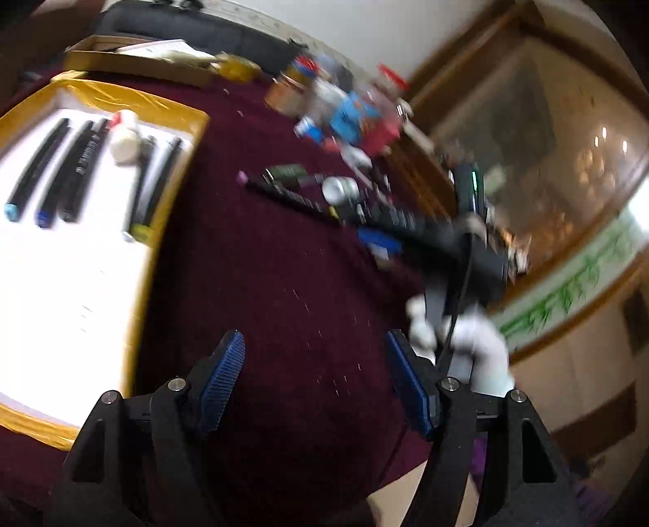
Would you say point x=169, y=107 or point x=156, y=315 is farther from the camera? -> point x=169, y=107
Give the depth of point x=156, y=157 relative to the camera. No need to be exact. -> 200 millimeters
From where this photo was taken, how far away is point x=233, y=166? No need to be exact. -> 278 millimeters
Checking: how far is point x=496, y=98 from my camera right now? No need to be exact. -> 1069 millimeters
I want to know how far point x=161, y=218 is from the camera. No need to be exact. -> 136 millimeters
For the log: distance between point x=366, y=103 and point x=169, y=107? No need to be exact. -> 424 millimeters
how far away is point x=366, y=103 from the camera in this shot
No need to be exact. -> 481 millimeters
